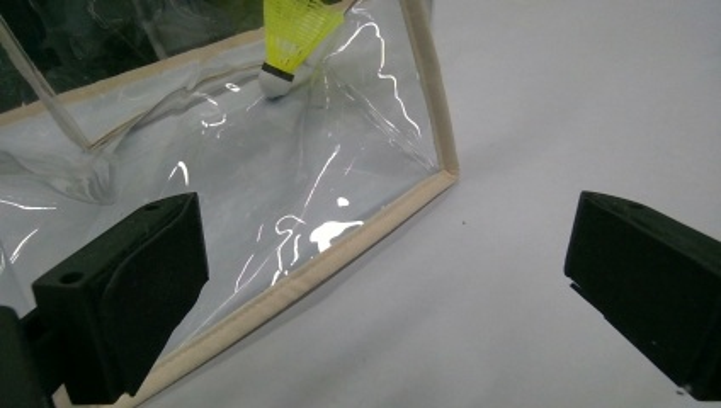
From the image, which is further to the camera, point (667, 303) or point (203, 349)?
point (203, 349)

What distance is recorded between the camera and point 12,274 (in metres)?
0.194

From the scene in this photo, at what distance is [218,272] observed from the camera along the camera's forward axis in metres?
0.179

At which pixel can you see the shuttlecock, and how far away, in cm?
[293,39], 28.9 cm

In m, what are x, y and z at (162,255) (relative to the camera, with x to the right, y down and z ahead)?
(-0.040, 0.010, 0.074)

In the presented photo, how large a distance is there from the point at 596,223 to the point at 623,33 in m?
0.354

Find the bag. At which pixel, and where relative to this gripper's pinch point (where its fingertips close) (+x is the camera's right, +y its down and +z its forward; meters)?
[255,186], offset (-0.074, -0.013, 0.116)

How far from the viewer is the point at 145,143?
276 millimetres

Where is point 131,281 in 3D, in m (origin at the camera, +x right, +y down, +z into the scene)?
(-0.041, 0.014, 0.065)

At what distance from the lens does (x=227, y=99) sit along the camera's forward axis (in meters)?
0.313

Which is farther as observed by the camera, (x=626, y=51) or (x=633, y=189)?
(x=626, y=51)

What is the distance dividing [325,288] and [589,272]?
0.367 ft

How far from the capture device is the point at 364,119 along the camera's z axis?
0.270m

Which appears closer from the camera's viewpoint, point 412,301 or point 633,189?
point 412,301

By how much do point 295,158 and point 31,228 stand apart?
162mm

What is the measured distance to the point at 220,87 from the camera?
330mm

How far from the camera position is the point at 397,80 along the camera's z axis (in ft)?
1.011

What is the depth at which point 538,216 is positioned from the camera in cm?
18.9

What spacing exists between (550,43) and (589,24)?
61 mm
